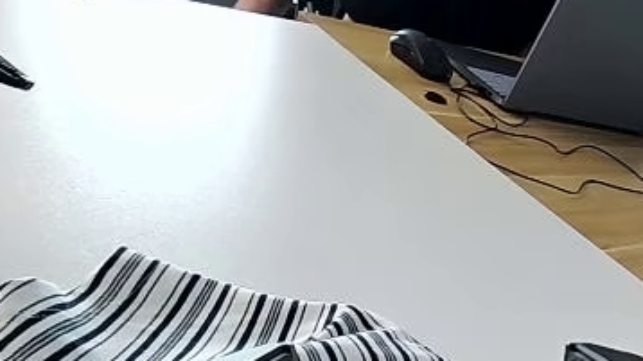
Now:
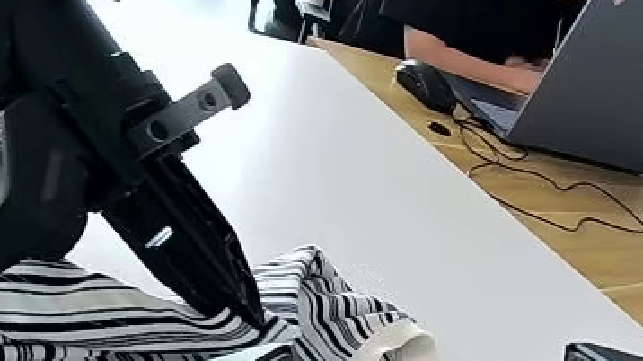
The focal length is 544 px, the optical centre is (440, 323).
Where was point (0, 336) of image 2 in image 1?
moved
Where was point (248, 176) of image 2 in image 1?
[241, 151]
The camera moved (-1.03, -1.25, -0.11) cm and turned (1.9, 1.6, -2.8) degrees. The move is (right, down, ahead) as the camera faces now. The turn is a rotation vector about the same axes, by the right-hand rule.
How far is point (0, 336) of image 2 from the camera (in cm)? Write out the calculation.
Same point in image 1: it moved, so can't triangulate
Estimated depth ≈ 20.7 cm
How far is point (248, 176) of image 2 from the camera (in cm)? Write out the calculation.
Same point in image 1: (241, 151)
Lens distortion: small
With the camera's turn undone = (241, 151) rotated by (-1.9, -1.6, 2.8) degrees = (234, 159)
Parallax in y = 159 - 176 = -17 px
Pixels from centre = 159 - 323 = -164 px
Depth = (focal length * move down - pixels from centre * move ahead) / parallax = (544 * (-1.25) - (-164) * (-0.11)) / (-17) = (-680 - 18.04) / (-17) = -698.04 / (-17) = 41.1 cm
